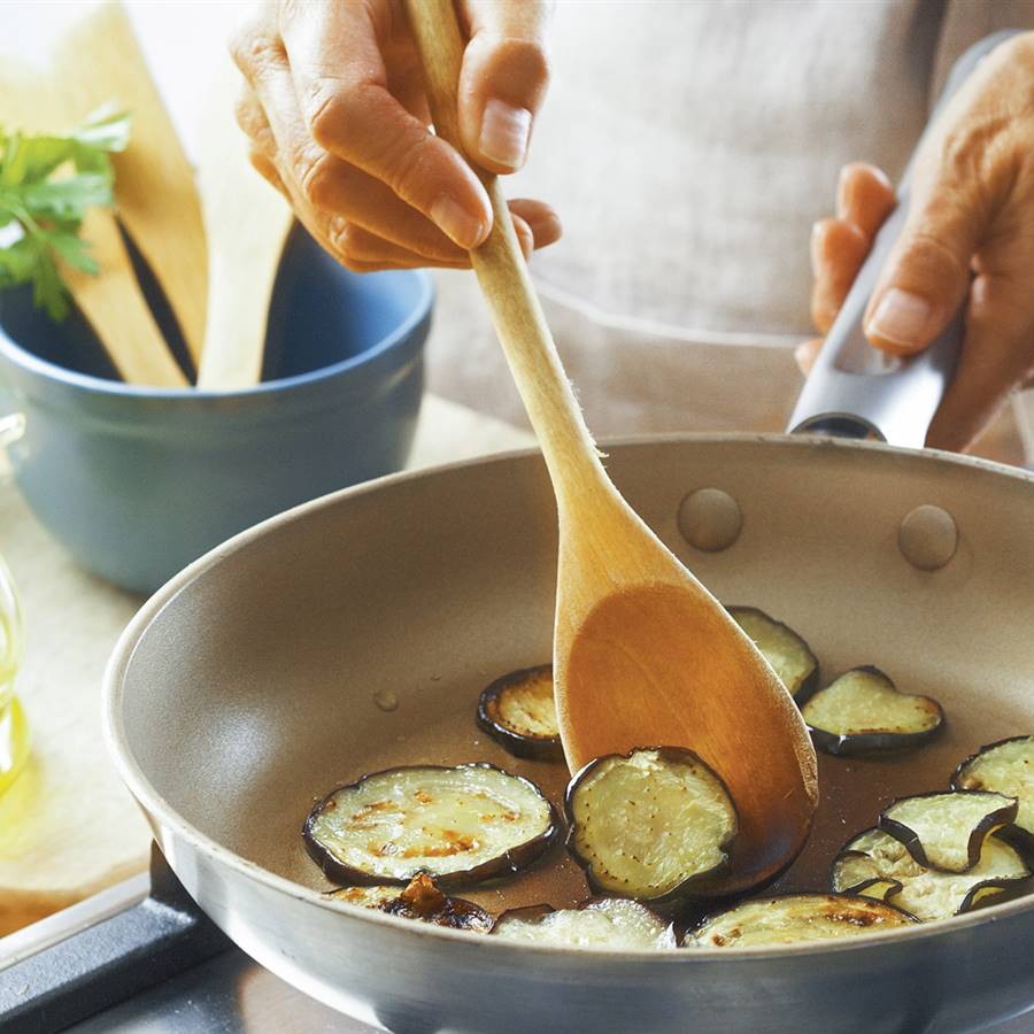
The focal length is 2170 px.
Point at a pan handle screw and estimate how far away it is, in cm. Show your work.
Location: (927, 538)
Edges: (925, 570), (930, 504)
Span in the image = sqrt((930 - 925)**2 + (570 - 504)**2) = 66 px
True span ~ 1.8 cm
Depth = focal length * true span / span in the image = 2170 * 1.8 / 66 = 59.2 cm
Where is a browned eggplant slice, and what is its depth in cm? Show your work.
Location: (429, 825)
Edges: (302, 834), (555, 816)
Span in the image = sqrt((555 - 302)**2 + (834 - 816)**2) = 254 px
True span ~ 6.2 cm
Depth = focal length * true span / span in the image = 2170 * 6.2 / 254 = 53.0 cm
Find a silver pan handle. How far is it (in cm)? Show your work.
Location: (867, 371)
Edges: (854, 437), (974, 44)
Span in the image = sqrt((974 - 854)**2 + (437 - 44)**2) = 411 px
True span ~ 11.6 cm
Depth = focal length * true span / span in the image = 2170 * 11.6 / 411 = 61.2 cm
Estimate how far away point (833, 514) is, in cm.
62.0
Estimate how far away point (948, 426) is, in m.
0.69
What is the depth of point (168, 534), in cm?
65.0
